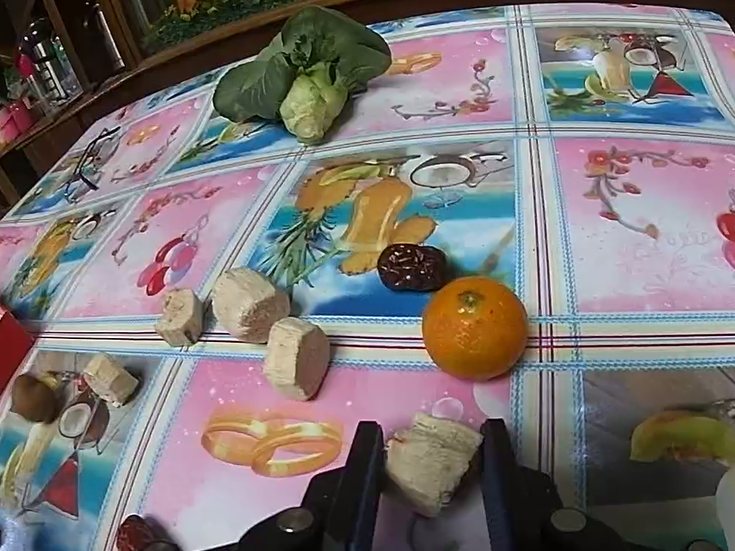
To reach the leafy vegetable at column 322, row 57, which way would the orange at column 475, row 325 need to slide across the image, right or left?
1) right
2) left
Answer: 2
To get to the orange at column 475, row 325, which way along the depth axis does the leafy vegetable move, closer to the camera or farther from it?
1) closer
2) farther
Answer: 1
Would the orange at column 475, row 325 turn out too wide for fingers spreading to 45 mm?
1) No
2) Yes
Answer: 1
